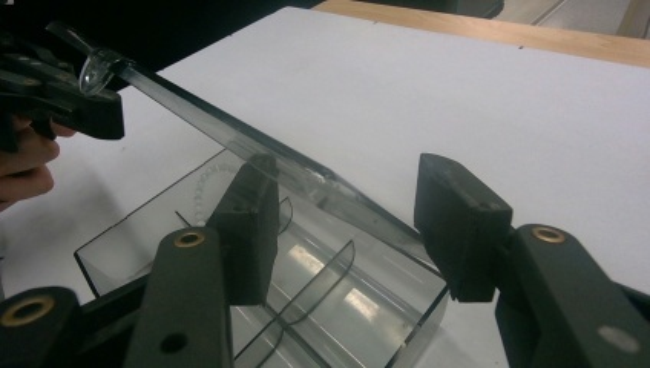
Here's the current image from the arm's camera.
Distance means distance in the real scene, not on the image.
The spot at pixel (554, 43) is how far from the spot at pixel (334, 226)? Round it.
Answer:
35 centimeters.
Where in the image can you see the box?
Answer:
(140, 236)
